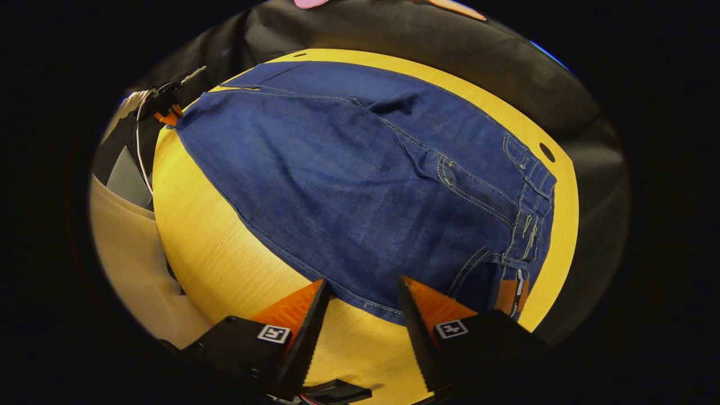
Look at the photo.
**Question:** Is the jeans located at (360,185) nearer than 9 centimetres to the camera or not? True or false?
**Answer:** false

**Question:** Is the table located at (224,253) nearer than 10 centimetres to the camera or not? True or false?
**Answer:** false

**Question:** Is point (318,91) nearer than 56 centimetres to the camera or not? True or false?
**Answer:** true

